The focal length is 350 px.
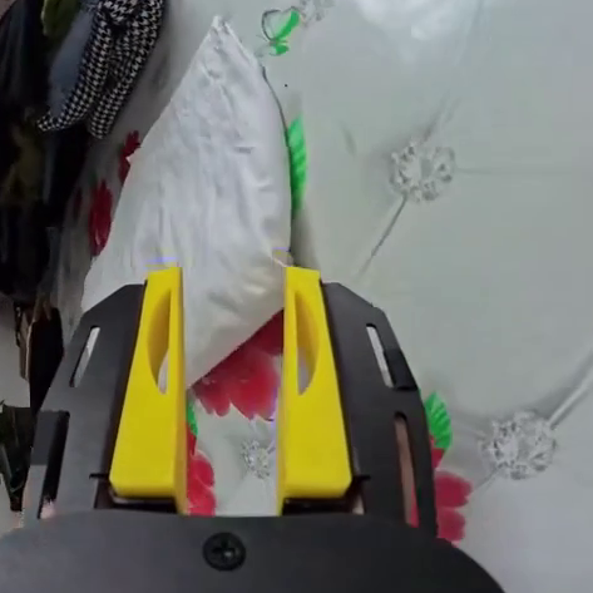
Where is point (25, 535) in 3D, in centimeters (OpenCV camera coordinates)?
(-4.1, 4.1, 3.8)

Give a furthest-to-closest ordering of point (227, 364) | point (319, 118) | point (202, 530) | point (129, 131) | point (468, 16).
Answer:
point (129, 131) → point (227, 364) → point (319, 118) → point (468, 16) → point (202, 530)

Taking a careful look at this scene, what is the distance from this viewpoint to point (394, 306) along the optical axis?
0.581 ft

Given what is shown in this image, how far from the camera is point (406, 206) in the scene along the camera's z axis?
6.60 inches

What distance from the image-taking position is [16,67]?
0.28 m

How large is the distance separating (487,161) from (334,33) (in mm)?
124

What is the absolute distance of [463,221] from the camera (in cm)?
15.0

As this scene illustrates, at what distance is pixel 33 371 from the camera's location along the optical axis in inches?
28.79

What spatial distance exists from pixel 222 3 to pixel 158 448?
13.99 inches

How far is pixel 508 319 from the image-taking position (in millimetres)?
140

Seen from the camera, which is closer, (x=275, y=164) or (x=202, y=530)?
(x=202, y=530)

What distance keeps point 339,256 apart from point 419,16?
0.14 m

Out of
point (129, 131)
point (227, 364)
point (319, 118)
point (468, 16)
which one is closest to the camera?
point (468, 16)

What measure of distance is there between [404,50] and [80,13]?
34.8 centimetres

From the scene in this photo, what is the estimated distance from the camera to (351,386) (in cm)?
8.2

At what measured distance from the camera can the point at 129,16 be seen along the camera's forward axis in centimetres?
29.3

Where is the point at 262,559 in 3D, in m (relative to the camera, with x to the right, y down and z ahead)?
(-0.003, 0.040, 0.045)

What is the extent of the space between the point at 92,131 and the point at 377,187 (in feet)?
1.58

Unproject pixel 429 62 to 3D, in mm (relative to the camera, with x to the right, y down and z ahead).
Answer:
(72, -112, 149)

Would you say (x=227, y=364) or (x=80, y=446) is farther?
(x=227, y=364)

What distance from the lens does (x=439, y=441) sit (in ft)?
0.53

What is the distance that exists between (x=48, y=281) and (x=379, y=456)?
107.4cm

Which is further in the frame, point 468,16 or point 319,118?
point 319,118
